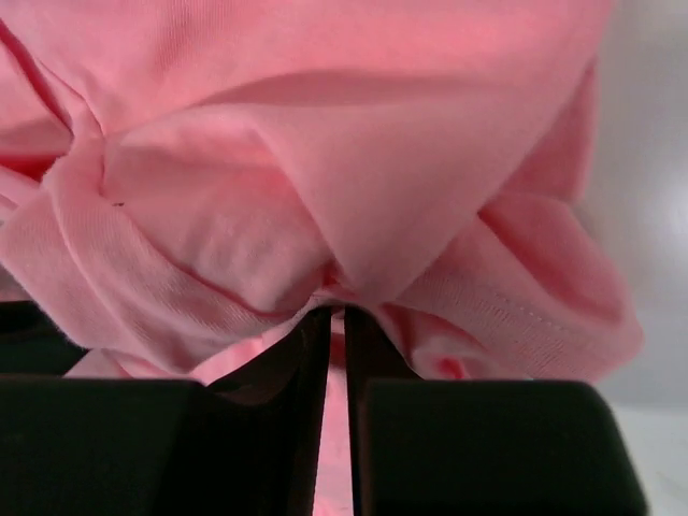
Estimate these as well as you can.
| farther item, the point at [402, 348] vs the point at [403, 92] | point at [402, 348] |
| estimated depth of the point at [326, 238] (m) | 0.110 |
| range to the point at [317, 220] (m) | 0.109 |
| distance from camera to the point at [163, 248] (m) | 0.120 |
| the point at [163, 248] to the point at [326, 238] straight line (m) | 0.048 |
